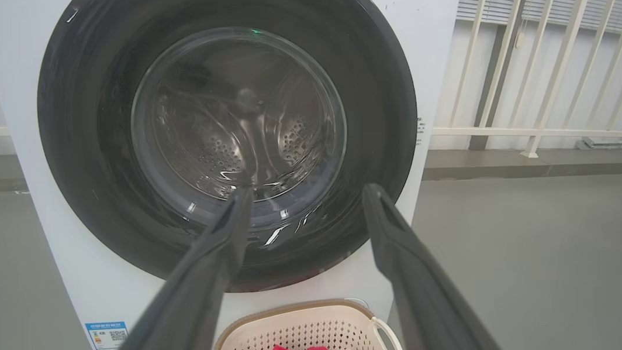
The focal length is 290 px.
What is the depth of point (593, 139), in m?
1.60
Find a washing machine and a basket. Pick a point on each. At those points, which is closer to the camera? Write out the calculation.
Washing machine: at (211, 67), depth ≈ 37.6 cm
Basket: at (334, 323), depth ≈ 53.2 cm
Compare the depths: 37.6 < 53.2
Closer to the camera: washing machine
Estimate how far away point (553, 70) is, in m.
1.39
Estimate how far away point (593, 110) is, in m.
1.49
